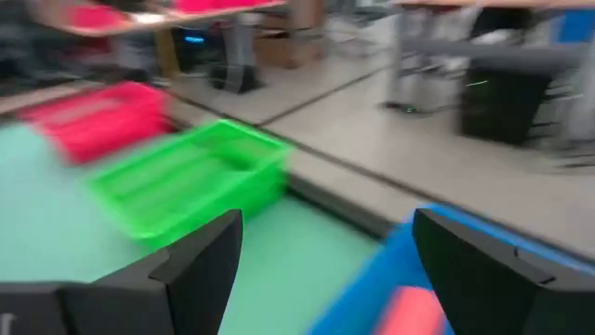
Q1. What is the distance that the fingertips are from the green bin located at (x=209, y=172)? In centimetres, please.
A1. 25.4

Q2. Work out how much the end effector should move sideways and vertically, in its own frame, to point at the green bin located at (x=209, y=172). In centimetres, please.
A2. left by 11.1 and down by 6.6

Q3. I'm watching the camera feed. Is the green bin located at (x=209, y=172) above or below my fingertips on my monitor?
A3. above

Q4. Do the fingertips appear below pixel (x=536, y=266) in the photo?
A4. no

